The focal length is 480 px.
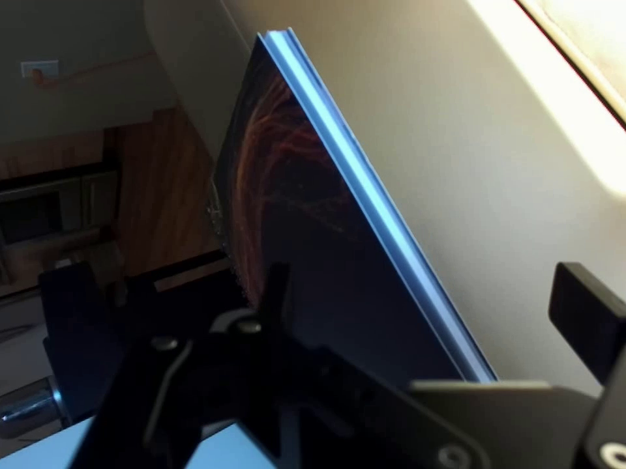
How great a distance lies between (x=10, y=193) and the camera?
300.8 centimetres

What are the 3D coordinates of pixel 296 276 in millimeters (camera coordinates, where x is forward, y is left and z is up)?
(241, 8, -21)

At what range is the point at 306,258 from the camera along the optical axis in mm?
226

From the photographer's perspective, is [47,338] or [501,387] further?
[47,338]

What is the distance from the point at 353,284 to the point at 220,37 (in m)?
0.152

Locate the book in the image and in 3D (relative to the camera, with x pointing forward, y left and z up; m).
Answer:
(341,273), at (0.205, -0.012, -0.017)

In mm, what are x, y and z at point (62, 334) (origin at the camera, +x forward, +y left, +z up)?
(1321, 670, -269)

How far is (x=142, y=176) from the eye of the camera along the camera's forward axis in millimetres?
2939

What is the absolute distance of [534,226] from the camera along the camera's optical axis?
0.852 feet

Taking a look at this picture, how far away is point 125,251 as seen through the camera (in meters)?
3.899

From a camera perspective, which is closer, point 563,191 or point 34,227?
point 563,191

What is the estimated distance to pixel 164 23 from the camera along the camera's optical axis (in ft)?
0.999

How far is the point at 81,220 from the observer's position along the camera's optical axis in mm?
3647

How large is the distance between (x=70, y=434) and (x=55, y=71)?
1.232 meters

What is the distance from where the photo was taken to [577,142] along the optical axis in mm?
315

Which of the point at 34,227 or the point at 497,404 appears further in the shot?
the point at 34,227

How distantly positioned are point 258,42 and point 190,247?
248.7 centimetres

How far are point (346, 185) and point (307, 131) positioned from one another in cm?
2.9
